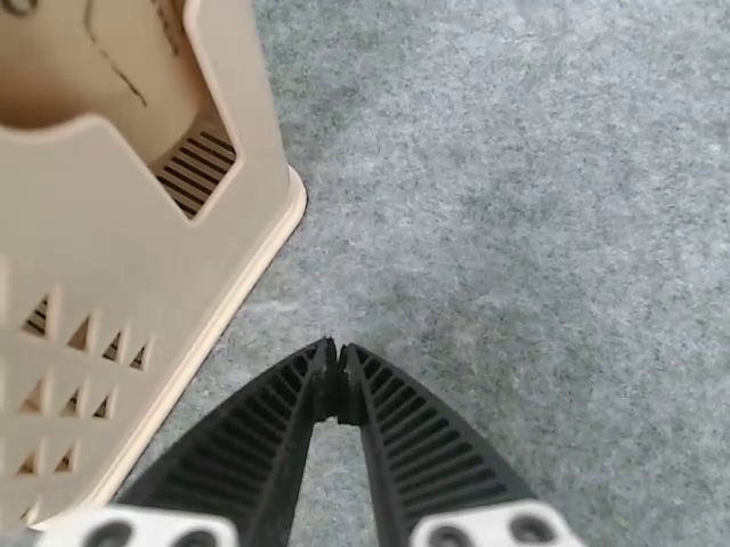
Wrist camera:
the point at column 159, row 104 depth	105 mm
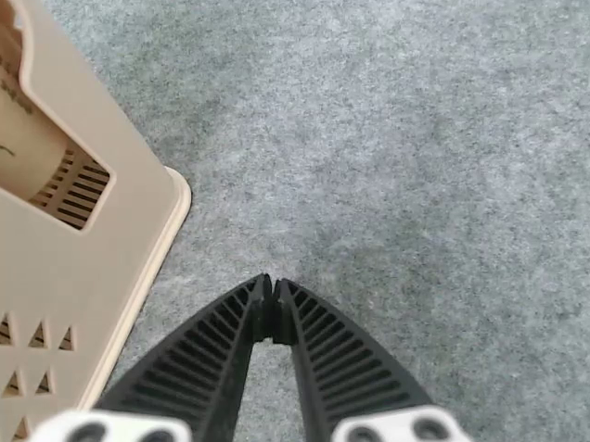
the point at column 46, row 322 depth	136 mm
